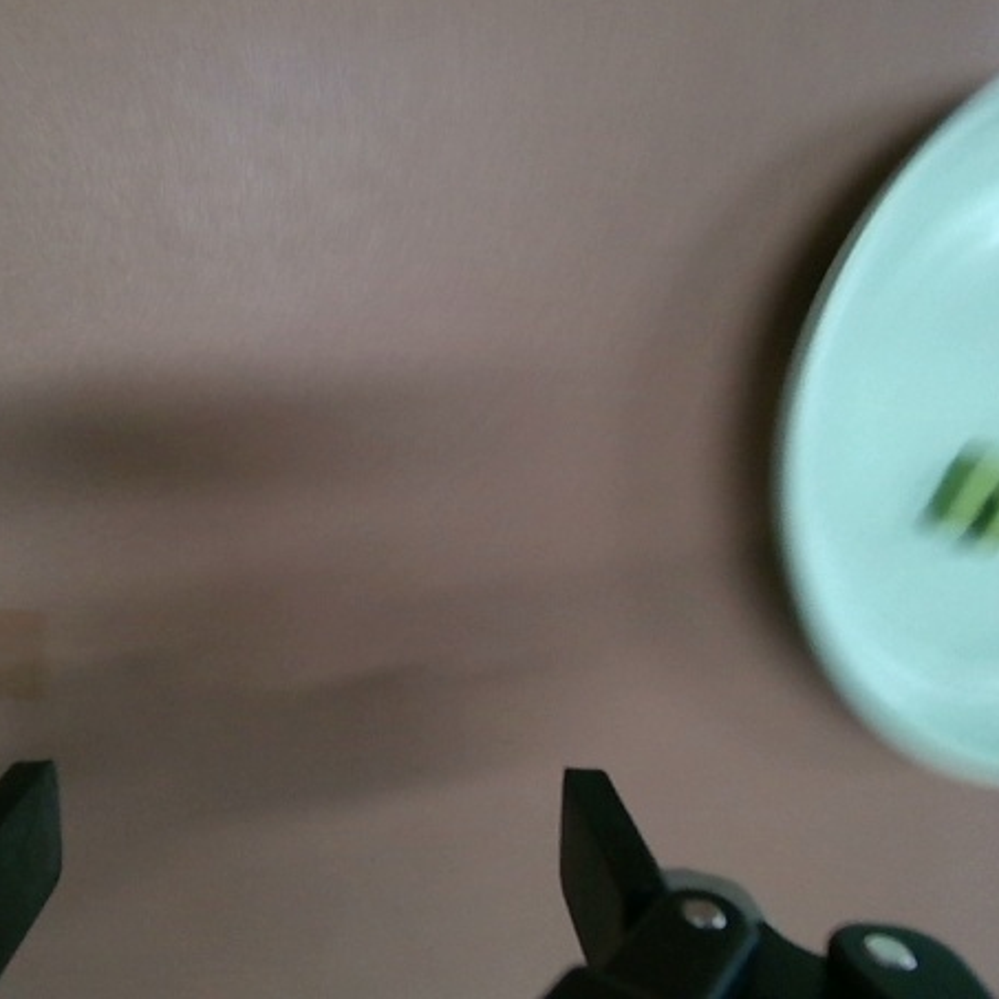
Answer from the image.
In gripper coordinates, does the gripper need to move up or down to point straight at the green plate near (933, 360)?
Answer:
up
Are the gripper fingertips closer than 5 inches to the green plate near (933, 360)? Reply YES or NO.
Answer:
NO
